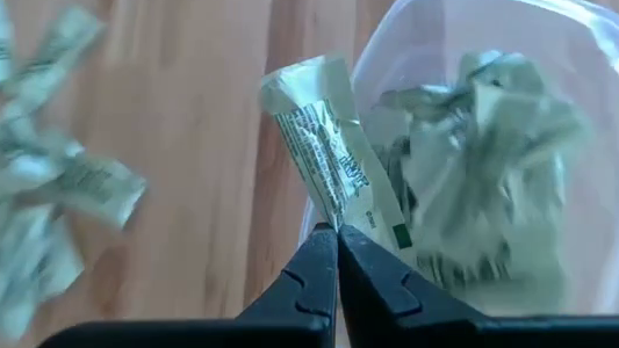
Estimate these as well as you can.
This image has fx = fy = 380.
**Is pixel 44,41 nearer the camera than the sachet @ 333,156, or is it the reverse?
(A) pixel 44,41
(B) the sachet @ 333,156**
(B) the sachet @ 333,156

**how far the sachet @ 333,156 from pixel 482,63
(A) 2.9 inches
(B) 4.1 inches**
(A) 2.9 inches

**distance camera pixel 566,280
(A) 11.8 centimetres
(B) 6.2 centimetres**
(A) 11.8 centimetres

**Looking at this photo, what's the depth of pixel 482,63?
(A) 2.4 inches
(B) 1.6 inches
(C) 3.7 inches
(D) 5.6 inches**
(D) 5.6 inches

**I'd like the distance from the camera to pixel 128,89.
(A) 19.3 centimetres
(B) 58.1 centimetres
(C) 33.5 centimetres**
(A) 19.3 centimetres

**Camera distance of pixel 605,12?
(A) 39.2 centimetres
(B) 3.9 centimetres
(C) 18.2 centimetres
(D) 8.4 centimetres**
(C) 18.2 centimetres

